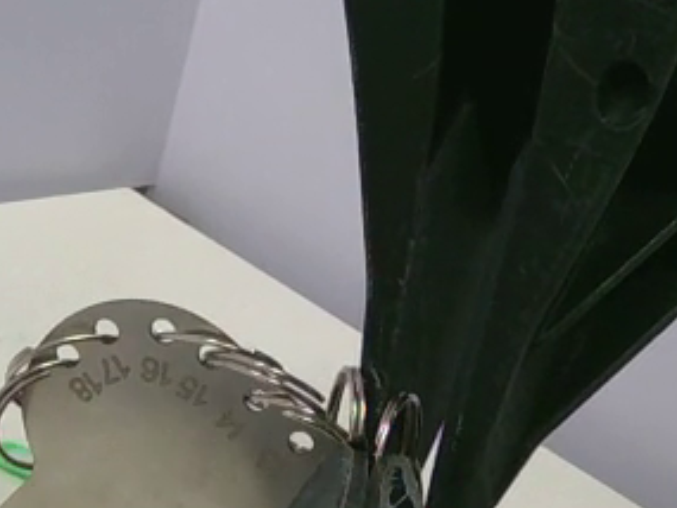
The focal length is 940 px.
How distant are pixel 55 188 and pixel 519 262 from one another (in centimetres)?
77.5

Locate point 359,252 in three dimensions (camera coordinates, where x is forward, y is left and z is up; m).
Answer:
(0.845, -0.020, 0.000)

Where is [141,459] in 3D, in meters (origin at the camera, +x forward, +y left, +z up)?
(0.165, 0.035, -0.036)

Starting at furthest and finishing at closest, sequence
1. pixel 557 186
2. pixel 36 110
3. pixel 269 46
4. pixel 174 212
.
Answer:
pixel 174 212 > pixel 269 46 > pixel 36 110 > pixel 557 186

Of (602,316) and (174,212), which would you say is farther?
(174,212)

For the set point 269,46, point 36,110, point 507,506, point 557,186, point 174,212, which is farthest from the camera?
point 174,212

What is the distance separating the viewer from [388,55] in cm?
15.5

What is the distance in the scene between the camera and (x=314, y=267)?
2.866 ft

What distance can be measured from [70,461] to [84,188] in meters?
0.758

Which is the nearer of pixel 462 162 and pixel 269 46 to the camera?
pixel 462 162

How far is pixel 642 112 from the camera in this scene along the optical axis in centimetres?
13.9

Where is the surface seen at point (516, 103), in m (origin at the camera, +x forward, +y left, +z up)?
(0.152, -0.029, 0.024)

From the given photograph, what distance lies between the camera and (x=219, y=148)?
91.6cm

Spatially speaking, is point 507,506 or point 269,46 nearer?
point 507,506

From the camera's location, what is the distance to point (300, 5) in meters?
0.840

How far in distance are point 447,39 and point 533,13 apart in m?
0.014

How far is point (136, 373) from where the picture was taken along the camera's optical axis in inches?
6.34

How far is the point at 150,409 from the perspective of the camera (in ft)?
0.532

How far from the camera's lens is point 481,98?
15.4 centimetres

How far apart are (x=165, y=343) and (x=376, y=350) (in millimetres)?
35

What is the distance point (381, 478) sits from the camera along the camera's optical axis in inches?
4.93

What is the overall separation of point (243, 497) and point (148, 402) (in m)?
0.023

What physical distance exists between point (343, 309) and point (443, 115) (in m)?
0.715
